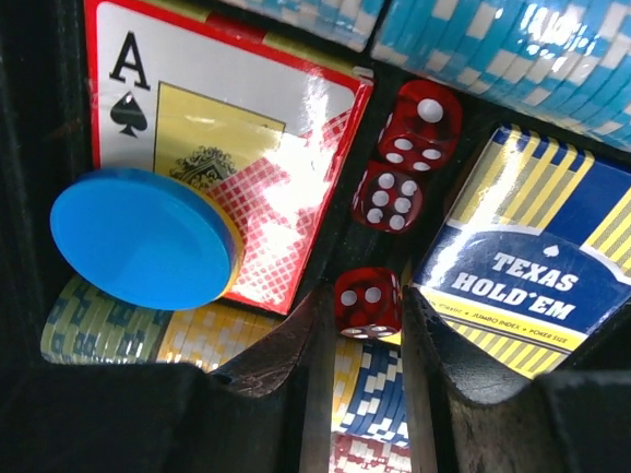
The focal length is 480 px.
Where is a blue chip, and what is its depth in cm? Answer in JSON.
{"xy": [140, 237], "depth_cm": 12.8}
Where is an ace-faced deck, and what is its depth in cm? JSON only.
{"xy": [223, 134], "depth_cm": 12.0}
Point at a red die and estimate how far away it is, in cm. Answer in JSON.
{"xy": [366, 300], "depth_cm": 13.8}
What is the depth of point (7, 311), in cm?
14.9
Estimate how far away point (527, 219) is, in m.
0.129
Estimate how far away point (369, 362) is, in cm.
17.0
